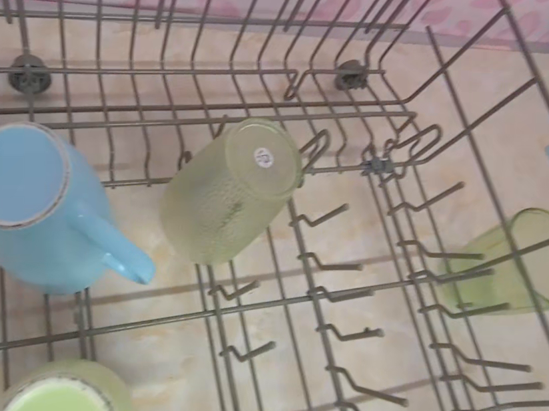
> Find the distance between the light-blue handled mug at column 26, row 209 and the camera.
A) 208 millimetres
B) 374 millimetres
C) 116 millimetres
A) 208 millimetres
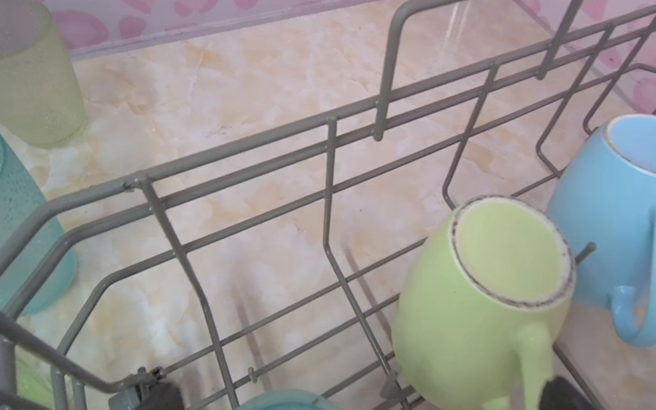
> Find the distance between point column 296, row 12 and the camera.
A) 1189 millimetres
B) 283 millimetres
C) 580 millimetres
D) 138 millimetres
C) 580 millimetres
